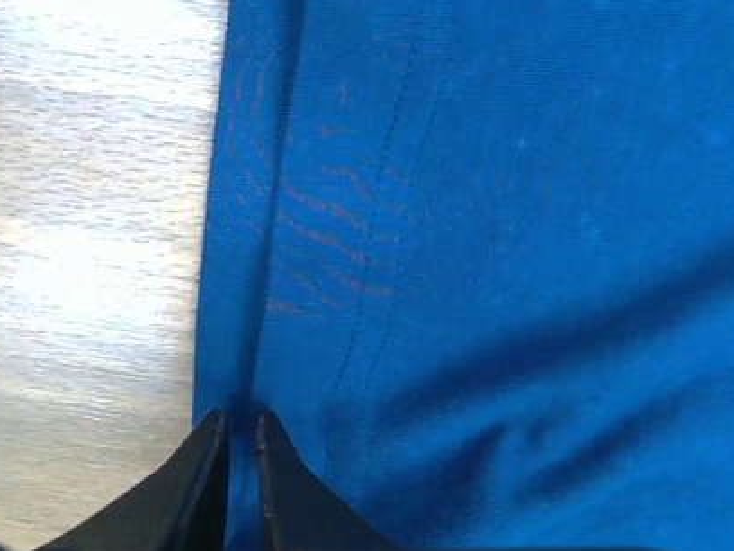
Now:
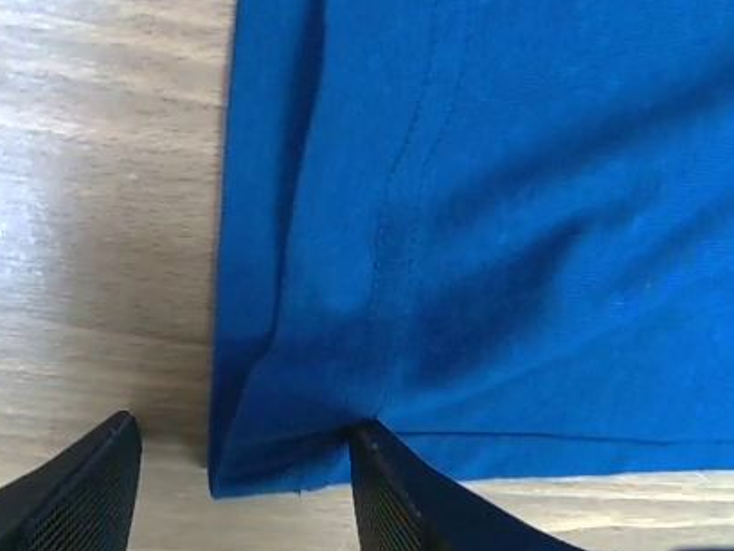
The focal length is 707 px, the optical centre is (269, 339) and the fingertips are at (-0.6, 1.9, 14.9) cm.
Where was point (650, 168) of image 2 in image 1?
[564, 391]
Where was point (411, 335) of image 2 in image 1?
[359, 515]
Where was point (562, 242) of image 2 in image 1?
[486, 447]
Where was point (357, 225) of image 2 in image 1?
[310, 420]
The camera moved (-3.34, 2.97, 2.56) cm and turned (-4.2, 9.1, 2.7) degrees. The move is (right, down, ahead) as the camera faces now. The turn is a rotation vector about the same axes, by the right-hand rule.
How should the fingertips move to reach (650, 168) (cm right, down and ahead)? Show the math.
In image 1: (564, 391)
Lens distortion: small
Without the rotation = (564, 391) rotated by (4.2, -9.1, -2.7) degrees = (440, 327)
Parallax in x = 440 - 650 = -210 px
Pixels from centre = 440 - 269 = 171 px
Depth = (focal length * move right - pixels from centre * move ahead) / parallax = (707 * (-3.34) - 171 * 2.56) / (-210) = (-2361.38 - 437.76) / (-210) = -2799.14 / (-210) = 13.3 cm
Right of the camera ≈ 7.3 cm
Down from the camera ≈ -3.3 cm
Offset = (right, down, depth) - fingertips = (7.3, -3.3, 13.3) - (-0.6, 1.9, 14.9) = (7.9, -5.2, -1.6) cm
Between the fingers? no
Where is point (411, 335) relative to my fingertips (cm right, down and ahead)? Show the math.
In image 1: (359, 515)
Lens distortion: small
Without the rotation = (359, 515) rotated by (4.2, -9.1, -2.7) degrees = (252, 458)
Parallax in x = 252 - 411 = -159 px
Pixels from centre = 252 - 269 = -17 px
Depth = (focal length * move right - pixels from centre * move ahead) / parallax = (707 * (-3.34) - (-17) * 2.56) / (-159) = (-2361.38 - (-43.52)) / (-159) = -2317.86 / (-159) = 14.6 cm
Right of the camera = (x - centre x) * depth / focal length = (411 - 269) * 14.6 / 707 = 2.9 cm
Down from the camera = (y - centre y) * depth / focal length = (335 - 339) * 14.6 / 707 = -0.1 cm
Offset = (right, down, depth) - fingertips = (2.9, -0.1, 14.6) - (-0.6, 1.9, 14.9) = (3.5, -2.0, -0.3) cm
Between the fingers? maybe
